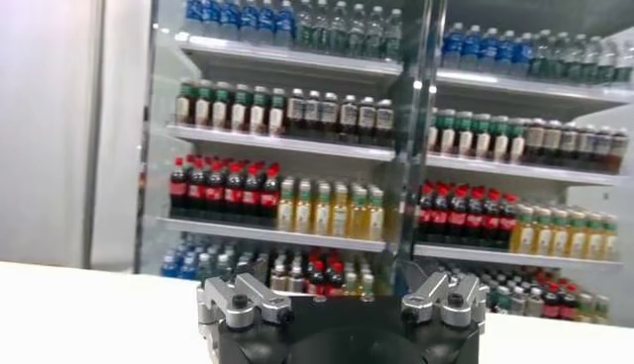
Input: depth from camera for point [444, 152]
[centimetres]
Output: ~133cm.
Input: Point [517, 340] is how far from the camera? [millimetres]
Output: ~487mm.
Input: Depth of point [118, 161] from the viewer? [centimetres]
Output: ~183cm.
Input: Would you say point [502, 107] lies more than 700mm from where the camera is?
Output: Yes.
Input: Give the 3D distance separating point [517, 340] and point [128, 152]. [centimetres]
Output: ~196cm.
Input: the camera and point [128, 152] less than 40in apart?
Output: No.
